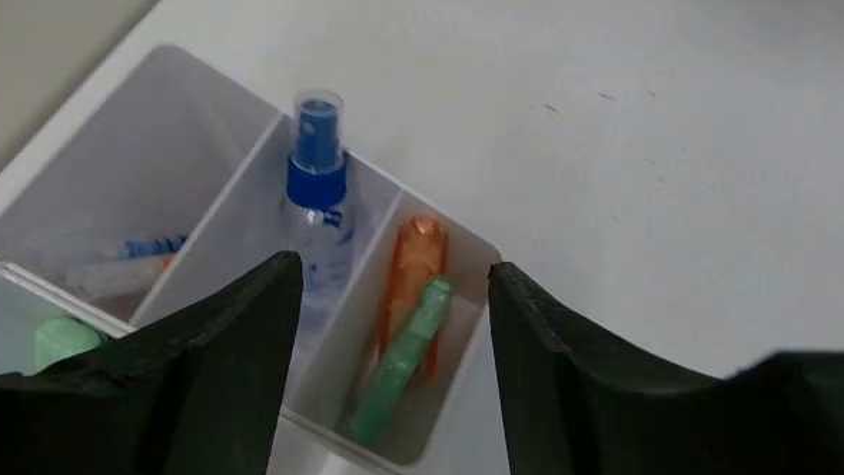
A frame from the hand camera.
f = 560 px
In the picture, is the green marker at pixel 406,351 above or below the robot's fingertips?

below

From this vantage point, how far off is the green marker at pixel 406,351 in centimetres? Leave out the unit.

23.8

